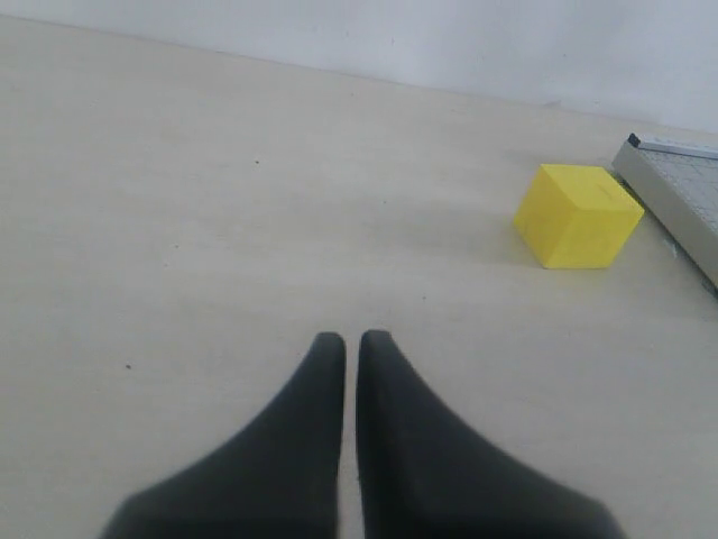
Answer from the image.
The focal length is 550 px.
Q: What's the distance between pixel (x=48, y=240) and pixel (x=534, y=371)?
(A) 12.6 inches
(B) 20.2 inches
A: A
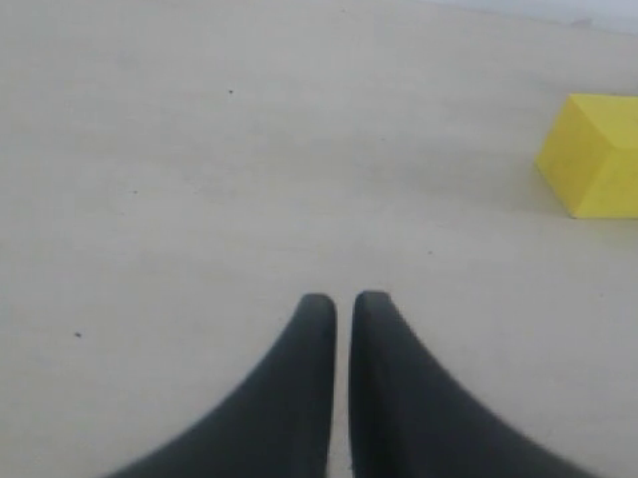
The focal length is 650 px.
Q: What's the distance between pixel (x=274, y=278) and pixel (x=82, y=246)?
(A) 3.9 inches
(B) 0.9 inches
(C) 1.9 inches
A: A
